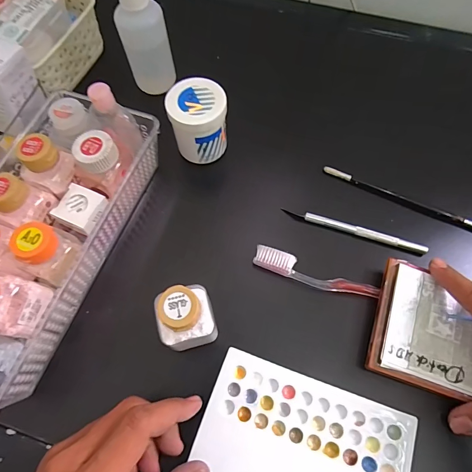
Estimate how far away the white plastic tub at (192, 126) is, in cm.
34.8
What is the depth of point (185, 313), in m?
0.254
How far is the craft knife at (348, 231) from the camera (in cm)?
33.9
